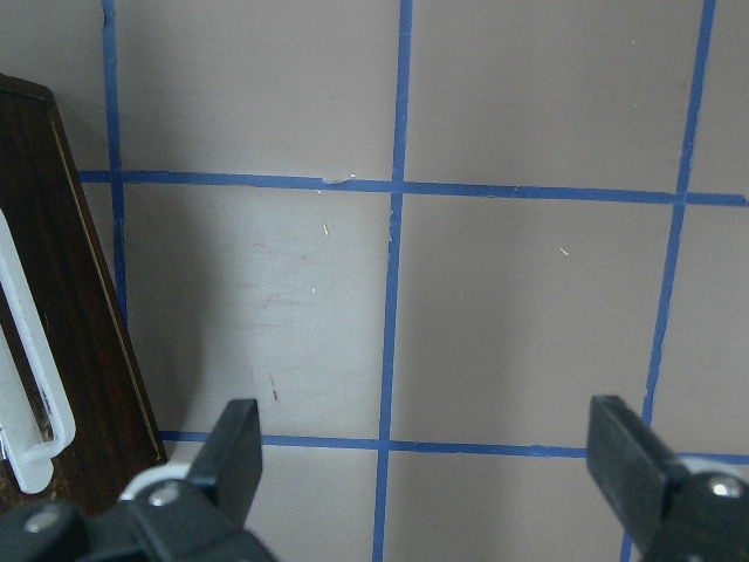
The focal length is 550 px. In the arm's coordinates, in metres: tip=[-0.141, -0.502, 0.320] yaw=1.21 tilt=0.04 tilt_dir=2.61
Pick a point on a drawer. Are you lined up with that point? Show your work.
Drawer: pixel (87, 327)
Where the gripper would land: (403, 261)
Offset right in the image ≈ -0.249 m
Offset up in the image ≈ -0.042 m
Image right, in the arm's axes = (cos(yaw), sin(yaw)) = (cos(1.21), sin(1.21)) = (0.353, 0.936)
Image up, in the arm's axes = (-sin(yaw), cos(yaw)) = (-0.936, 0.353)
Move = offset right × image right + offset up × image up = -0.249 × (0.353, 0.936) + (-0.042) × (-0.936, 0.353) = (-0.049, -0.248) m
Goal = tip + move = (-0.141, -0.502) + (-0.049, -0.248) = (-0.190, -0.750) m
Distance to move = √((-0.049)² + (-0.248)²) = 0.253 m
Lined up (within 0.02 m)? 0.253 ≥ 0.02, so no
